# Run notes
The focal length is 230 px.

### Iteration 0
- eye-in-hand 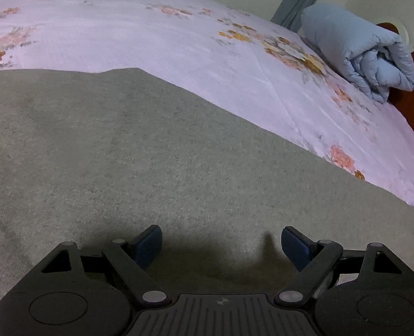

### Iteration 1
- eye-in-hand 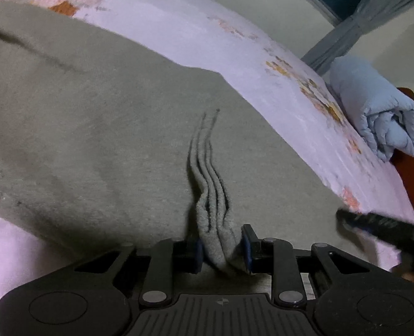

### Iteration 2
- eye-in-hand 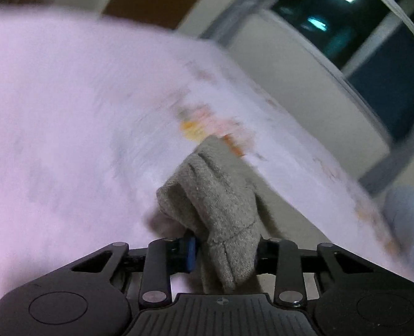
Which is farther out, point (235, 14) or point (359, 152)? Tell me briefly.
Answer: point (359, 152)
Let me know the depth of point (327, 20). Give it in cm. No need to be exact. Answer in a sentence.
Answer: The depth is 131 cm.
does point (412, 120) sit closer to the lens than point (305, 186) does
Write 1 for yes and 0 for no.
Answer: 0
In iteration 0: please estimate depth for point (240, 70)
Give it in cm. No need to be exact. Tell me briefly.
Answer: 40 cm.
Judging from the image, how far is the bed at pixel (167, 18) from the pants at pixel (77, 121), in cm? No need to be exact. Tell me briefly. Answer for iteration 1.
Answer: 38 cm or so.
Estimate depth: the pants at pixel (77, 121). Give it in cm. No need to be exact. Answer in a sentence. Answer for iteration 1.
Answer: The pants at pixel (77, 121) sit about 14 cm away.
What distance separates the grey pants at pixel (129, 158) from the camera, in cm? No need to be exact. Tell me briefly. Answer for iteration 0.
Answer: Roughly 19 cm from the viewpoint.
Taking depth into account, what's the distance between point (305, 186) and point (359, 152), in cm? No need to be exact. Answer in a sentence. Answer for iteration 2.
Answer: That's roughly 148 cm.
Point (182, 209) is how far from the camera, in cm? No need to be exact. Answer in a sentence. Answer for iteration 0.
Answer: Its depth is about 18 cm.
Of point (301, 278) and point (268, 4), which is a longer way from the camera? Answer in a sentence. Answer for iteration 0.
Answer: I'd go with point (268, 4).
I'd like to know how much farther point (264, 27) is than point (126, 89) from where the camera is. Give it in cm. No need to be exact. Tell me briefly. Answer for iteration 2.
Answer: 116 cm, approximately.
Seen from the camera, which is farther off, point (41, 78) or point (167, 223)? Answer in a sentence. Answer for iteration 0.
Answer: I think point (41, 78).
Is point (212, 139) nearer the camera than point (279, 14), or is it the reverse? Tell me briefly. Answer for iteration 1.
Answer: Point (212, 139), by the look of it.
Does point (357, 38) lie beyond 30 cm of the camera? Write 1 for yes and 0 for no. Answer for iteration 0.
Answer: 1
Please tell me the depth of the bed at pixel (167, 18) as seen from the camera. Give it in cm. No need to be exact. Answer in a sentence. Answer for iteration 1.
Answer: It's roughly 40 cm from the lens.
